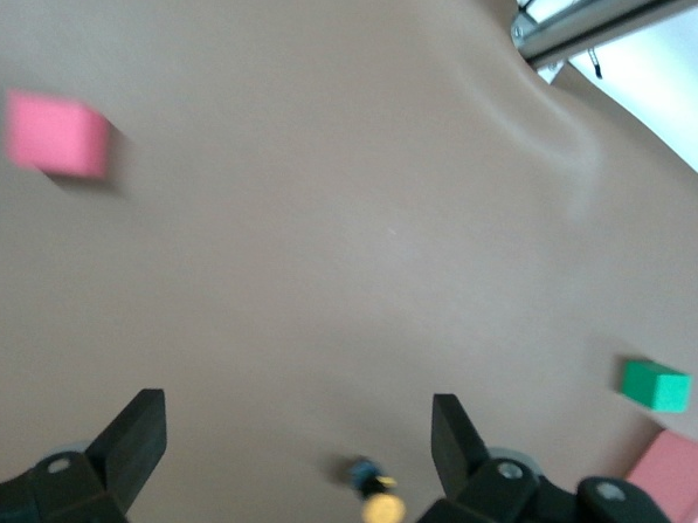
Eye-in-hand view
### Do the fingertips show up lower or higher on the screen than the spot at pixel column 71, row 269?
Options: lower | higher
lower

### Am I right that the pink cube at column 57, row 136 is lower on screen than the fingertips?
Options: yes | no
no

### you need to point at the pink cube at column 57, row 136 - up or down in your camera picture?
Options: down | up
up

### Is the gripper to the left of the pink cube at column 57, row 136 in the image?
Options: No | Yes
No

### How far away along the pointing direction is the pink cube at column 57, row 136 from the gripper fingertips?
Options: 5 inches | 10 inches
10 inches

